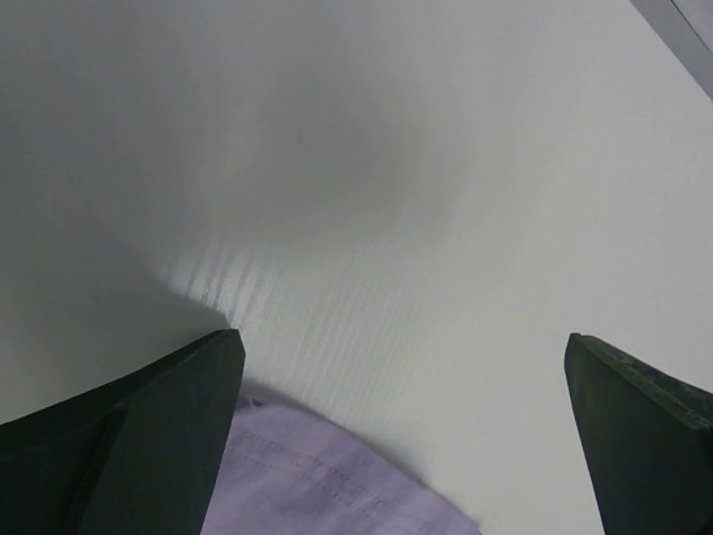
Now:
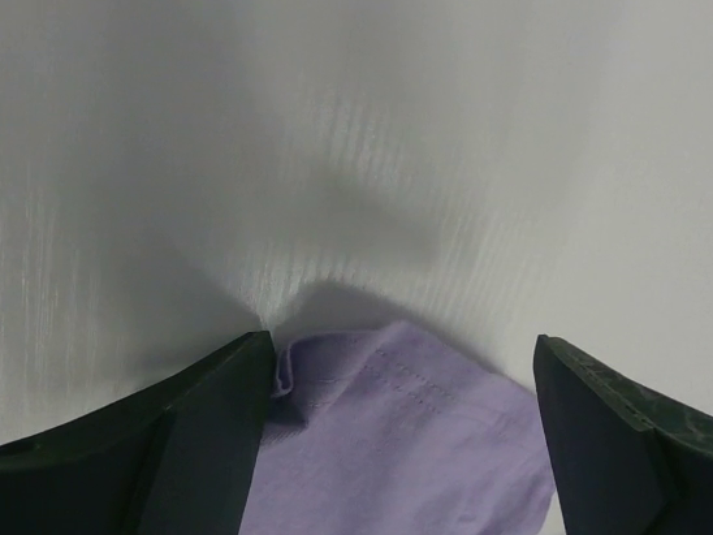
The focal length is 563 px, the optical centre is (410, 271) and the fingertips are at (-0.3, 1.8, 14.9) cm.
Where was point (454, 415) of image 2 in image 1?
[390, 526]
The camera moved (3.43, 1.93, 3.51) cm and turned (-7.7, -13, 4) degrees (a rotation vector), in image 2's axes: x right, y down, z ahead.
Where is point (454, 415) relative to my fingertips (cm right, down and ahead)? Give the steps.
Match in image 1: (390, 526)
Lens distortion: small
Corrected for the turn = (390, 526) rotated by (7.7, 13, -4) degrees = (532, 440)
Shift in x = 532 - 454 = 78 px
Pixels from centre = 532 - 410 = 122 px
Depth = (focal length × move right - pixels from centre × move ahead) / shift = (563 × 3.43 - 122 × 3.51) / 78 = (1931.09 - 428.22) / 78 = 1502.87 / 78 = 19.3 cm
Right of the camera = (x - centre x) × depth / focal length = (454 - 410) × 19.3 / 563 = 1.5 cm
Down from the camera = (y - centre y) × depth / focal length = (415 - 271) × 19.3 / 563 = 4.9 cm
From the fingertips = (right, down, depth) - fingertips = (1.5, 4.9, 19.3) - (-0.3, 1.8, 14.9) = (1.8, 3.1, 4.4) cm
If I closed now, would that point be between the fingertips? no
